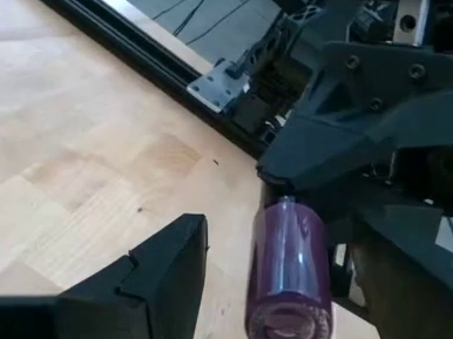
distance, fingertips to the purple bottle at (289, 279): 0.03 m
